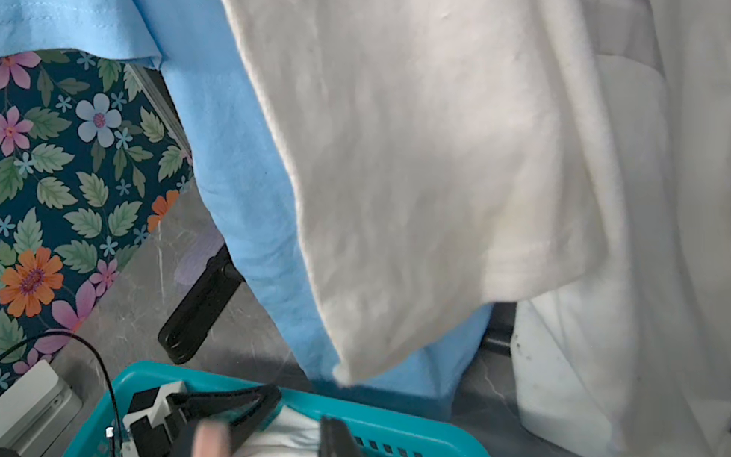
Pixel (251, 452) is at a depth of 35 cm.
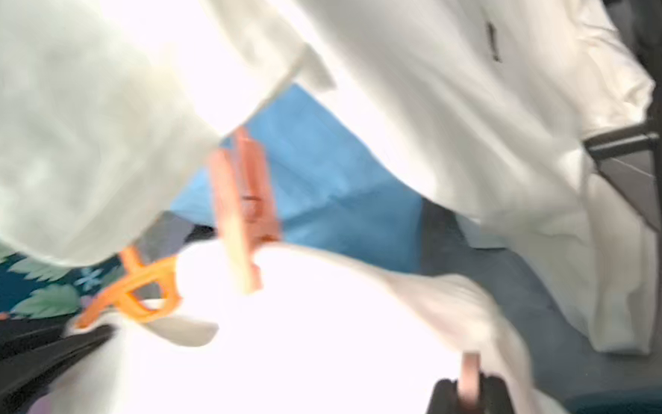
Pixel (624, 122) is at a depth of 33 cm.
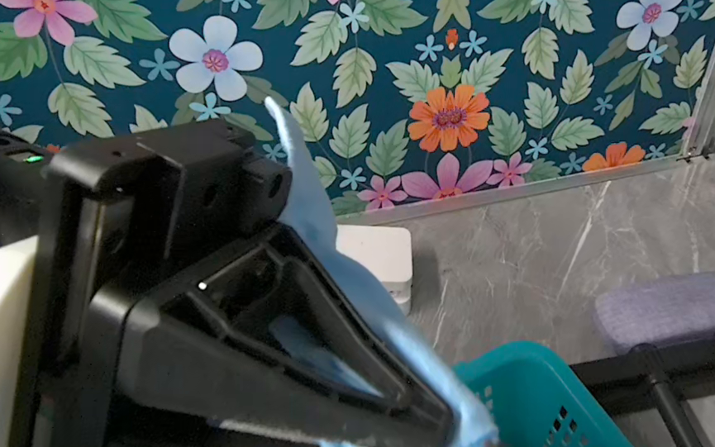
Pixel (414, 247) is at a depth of 62 cm.
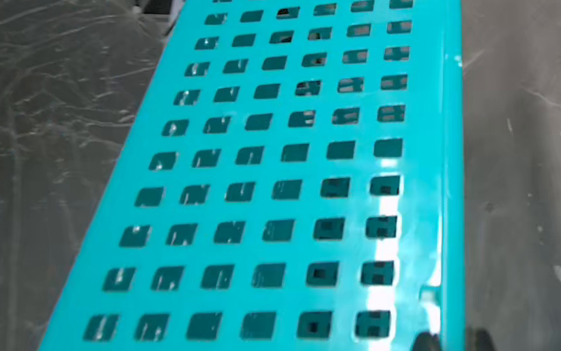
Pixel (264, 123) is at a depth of 17 cm.
